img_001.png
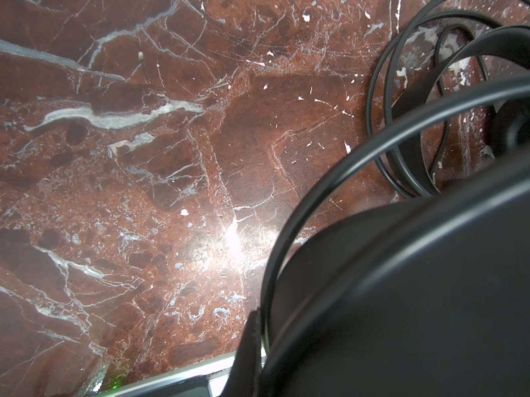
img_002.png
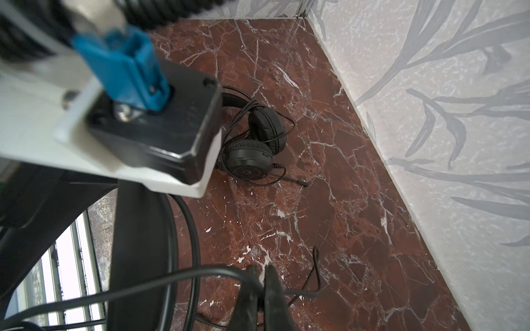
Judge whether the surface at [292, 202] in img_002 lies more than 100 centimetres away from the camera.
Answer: no
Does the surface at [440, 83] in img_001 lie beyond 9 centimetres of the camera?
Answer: yes
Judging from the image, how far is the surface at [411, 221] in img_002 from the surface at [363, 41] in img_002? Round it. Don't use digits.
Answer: fifty-one centimetres
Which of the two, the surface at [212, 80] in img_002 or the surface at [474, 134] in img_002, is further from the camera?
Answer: the surface at [474, 134] in img_002
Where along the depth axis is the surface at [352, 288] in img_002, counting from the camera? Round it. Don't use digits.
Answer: forty-two centimetres
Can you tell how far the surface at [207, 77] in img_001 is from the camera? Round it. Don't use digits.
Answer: eighteen centimetres
